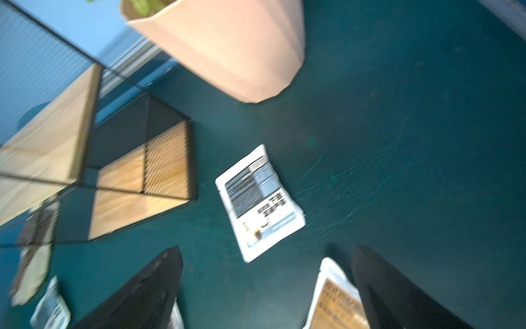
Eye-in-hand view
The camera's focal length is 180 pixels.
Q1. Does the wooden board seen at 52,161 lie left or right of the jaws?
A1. left

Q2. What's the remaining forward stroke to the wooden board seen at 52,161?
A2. 126 mm

